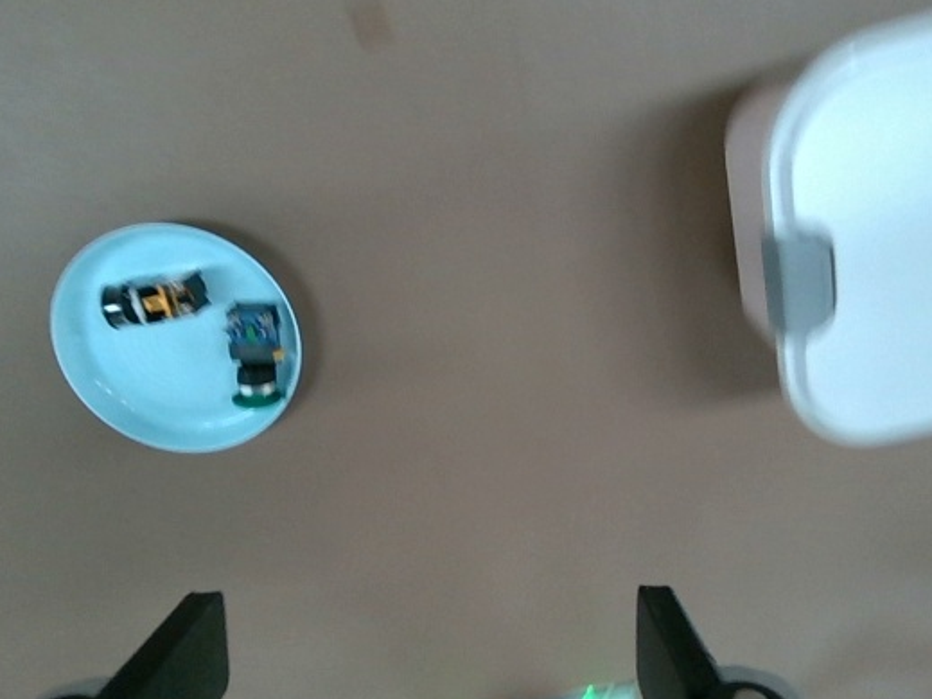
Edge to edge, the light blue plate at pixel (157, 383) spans 18.8 centimetres.
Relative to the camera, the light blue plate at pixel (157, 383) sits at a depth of 56.0 centimetres.
